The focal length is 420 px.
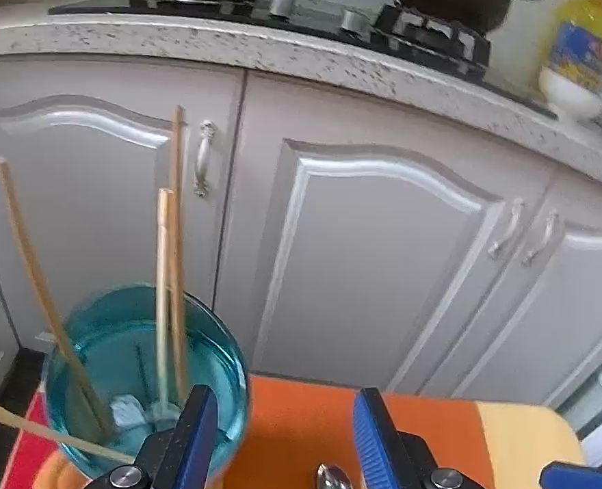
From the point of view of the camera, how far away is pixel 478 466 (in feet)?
1.127

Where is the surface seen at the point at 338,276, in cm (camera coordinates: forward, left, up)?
(65.5, -5.9, -4.9)

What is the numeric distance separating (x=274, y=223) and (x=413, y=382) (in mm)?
470

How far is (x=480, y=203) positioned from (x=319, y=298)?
0.296 m

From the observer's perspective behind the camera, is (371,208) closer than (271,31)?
No

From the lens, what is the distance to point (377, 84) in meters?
0.458

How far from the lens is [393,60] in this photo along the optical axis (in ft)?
1.566

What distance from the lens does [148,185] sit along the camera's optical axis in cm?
56.5

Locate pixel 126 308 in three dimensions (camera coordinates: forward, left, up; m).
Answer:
(0.248, 0.110, -0.038)

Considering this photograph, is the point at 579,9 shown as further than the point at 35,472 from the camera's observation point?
Yes

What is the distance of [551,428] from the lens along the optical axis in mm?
398

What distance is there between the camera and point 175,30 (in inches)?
16.48

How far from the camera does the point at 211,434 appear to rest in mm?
101

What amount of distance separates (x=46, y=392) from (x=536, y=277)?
2.345 ft

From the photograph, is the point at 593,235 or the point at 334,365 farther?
the point at 334,365

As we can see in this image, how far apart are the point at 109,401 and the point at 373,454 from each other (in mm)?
213

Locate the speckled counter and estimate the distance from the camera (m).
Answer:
[221,37], 0.427 m

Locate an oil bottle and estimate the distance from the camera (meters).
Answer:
(583,37), 0.750 meters

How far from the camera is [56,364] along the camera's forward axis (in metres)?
0.205
